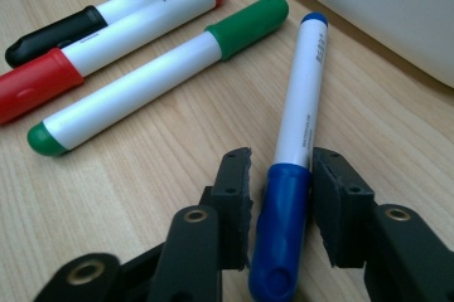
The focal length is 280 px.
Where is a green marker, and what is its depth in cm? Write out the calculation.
Location: (68, 128)
Edge pixels: (151, 61), (167, 90)
Apparent size = sqrt((167 - 151)^2 + (90 - 61)^2) = 33 px
Real size ≈ 1.4 cm
Depth = focal length * real size / apparent size = 280 * 1.4 / 33 = 11.9 cm
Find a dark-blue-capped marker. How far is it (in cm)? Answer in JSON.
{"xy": [283, 214], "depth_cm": 8.1}
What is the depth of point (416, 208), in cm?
11.0
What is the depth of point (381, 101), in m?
0.13
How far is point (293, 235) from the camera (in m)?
0.08
